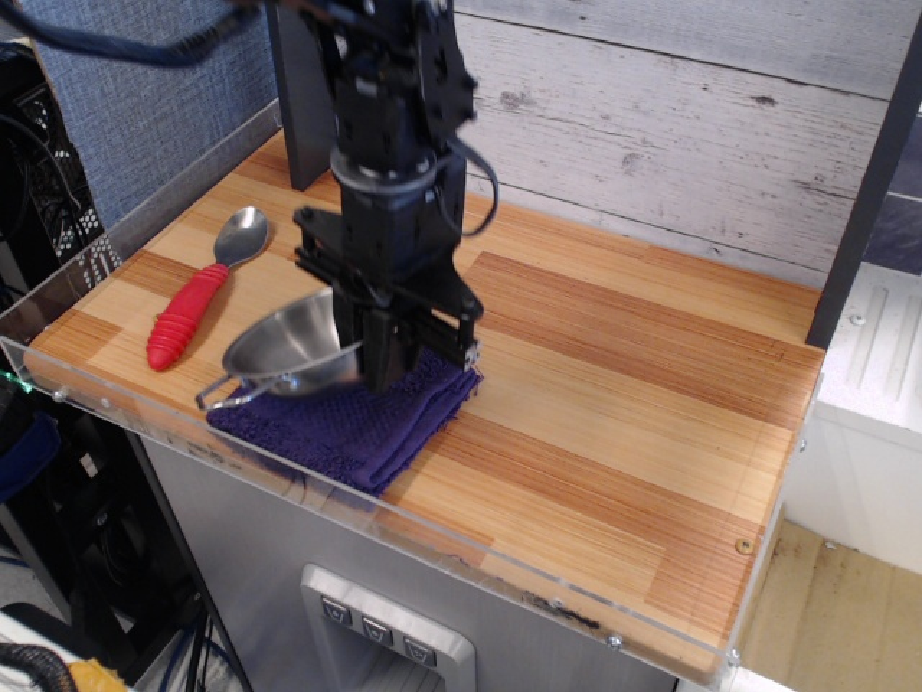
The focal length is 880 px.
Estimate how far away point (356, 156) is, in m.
0.323
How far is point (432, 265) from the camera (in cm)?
35.9
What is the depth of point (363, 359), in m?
0.399
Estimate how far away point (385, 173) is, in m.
0.321
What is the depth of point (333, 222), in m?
0.377
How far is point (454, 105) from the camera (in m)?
0.319
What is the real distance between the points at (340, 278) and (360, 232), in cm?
3.4
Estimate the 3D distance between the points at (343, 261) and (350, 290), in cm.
1.3
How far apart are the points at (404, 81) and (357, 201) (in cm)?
5.1
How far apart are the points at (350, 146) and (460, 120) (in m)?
0.042
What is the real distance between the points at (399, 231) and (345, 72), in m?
0.062
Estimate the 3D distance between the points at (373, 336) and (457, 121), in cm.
9.6
